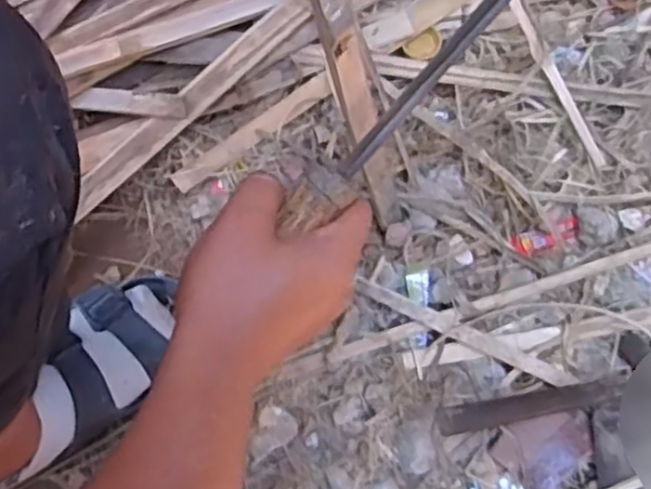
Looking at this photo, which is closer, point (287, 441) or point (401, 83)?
point (287, 441)

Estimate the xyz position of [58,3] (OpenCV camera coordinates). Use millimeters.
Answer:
(-230, -208, 630)

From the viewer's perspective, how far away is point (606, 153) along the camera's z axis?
712mm

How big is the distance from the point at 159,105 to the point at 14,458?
1.045 ft

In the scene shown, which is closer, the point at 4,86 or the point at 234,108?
the point at 4,86

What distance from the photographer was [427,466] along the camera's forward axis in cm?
64.1

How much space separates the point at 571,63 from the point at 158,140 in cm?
40.4

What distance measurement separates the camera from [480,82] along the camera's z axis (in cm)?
70.8

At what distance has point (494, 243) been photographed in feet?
2.269

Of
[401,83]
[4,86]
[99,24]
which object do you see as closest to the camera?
[4,86]

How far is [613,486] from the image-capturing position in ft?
2.000

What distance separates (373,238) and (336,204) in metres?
0.320

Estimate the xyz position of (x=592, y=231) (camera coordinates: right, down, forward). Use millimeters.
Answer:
(252, -12, 695)

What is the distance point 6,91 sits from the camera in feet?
1.040

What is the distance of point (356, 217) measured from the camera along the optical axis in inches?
15.56

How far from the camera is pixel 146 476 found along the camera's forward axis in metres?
0.307

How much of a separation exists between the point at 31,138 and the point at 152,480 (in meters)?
0.159

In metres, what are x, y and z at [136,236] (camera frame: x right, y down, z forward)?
(-0.182, -0.008, 0.702)

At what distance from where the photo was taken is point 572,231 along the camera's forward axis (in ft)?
2.351

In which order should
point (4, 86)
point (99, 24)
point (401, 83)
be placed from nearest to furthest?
point (4, 86) < point (99, 24) < point (401, 83)

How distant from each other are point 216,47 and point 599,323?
43.5 centimetres

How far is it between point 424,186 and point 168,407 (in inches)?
17.53
